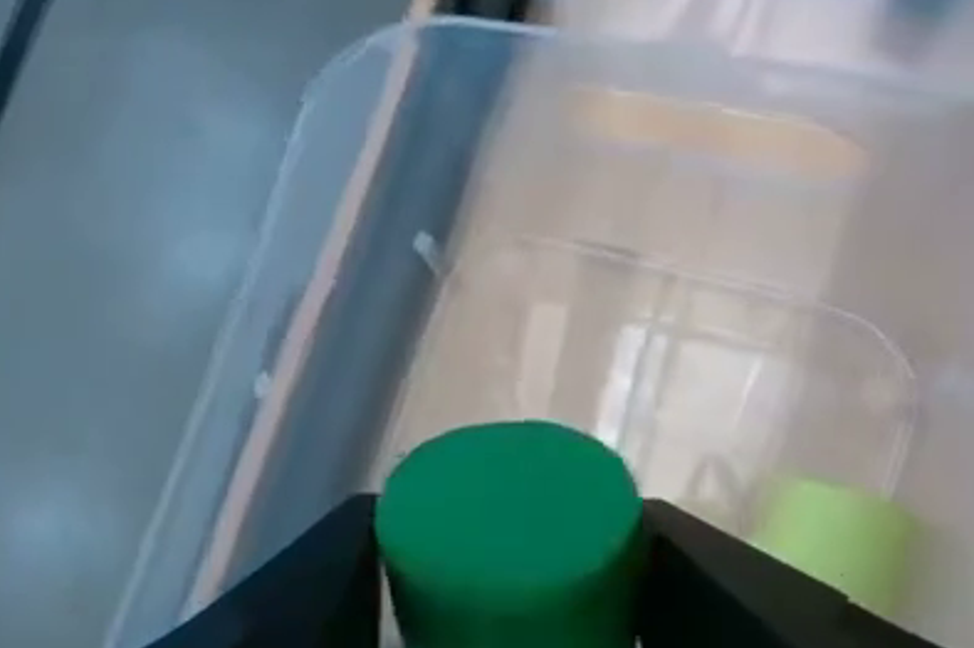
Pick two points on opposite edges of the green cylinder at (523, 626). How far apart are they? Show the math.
Real size ~ 2.6 cm
Endpoints: (401, 626), (631, 626)
Size in pixels = 631 - 401 = 230 px
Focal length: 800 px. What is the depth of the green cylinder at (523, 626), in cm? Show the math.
Distance from the camera = focal length * real size / size in pixels = 800 * 2.6 / 230 = 9.0 cm
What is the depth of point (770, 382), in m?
0.20
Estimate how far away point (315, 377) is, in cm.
20.8
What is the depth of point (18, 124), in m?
1.51
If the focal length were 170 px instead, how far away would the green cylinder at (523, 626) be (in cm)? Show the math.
Distance from the camera = focal length * real size / size in pixels = 170 * 2.6 / 230 = 1.9 cm
